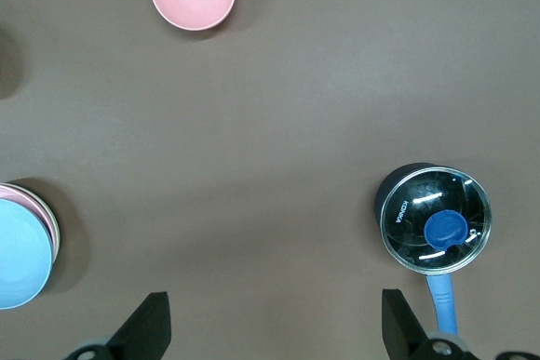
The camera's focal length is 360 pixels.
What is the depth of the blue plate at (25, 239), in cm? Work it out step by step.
Physical size ~ 16.3 cm
Edges: (26, 208), (26, 302)
Size in the image = 302 - 208 = 94 px
Distance from the camera = focal length * physical size / size in the image = 360 * 16.3 / 94 = 62.4 cm
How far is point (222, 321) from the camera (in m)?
0.68
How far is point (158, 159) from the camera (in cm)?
64.8
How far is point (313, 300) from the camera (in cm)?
67.0
